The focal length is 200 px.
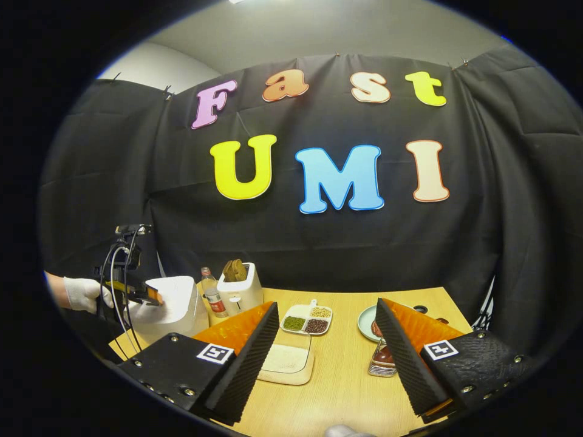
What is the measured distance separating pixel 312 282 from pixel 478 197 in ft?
2.85

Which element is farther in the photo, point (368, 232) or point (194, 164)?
point (194, 164)

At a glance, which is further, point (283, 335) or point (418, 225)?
point (418, 225)

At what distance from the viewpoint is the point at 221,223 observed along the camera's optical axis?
894mm

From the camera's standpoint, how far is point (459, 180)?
0.58 metres

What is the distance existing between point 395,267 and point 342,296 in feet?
0.85

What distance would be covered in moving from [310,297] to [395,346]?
66.7 cm

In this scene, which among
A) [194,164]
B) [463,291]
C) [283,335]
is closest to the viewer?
[283,335]

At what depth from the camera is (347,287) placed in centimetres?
76.8

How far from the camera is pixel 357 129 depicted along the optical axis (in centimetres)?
70.0

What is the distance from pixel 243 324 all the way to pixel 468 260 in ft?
2.93

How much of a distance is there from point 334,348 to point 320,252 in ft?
1.47

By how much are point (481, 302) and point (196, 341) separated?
1.08 metres

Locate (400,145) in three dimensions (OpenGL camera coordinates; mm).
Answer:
(431, 345, -658)

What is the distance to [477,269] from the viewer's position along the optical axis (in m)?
0.52

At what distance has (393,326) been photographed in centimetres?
8.9

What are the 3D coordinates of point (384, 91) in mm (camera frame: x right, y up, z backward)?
(396, 686, -651)

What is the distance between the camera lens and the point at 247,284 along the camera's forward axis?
56.7 cm

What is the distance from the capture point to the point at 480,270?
51.0 cm

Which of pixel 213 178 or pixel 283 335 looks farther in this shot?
pixel 213 178

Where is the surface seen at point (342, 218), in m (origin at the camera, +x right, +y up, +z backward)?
(0.201, 0.002, -0.749)

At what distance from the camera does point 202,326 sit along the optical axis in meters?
0.45

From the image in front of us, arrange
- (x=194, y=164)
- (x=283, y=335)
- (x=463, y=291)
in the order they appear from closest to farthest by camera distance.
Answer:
(x=283, y=335), (x=463, y=291), (x=194, y=164)
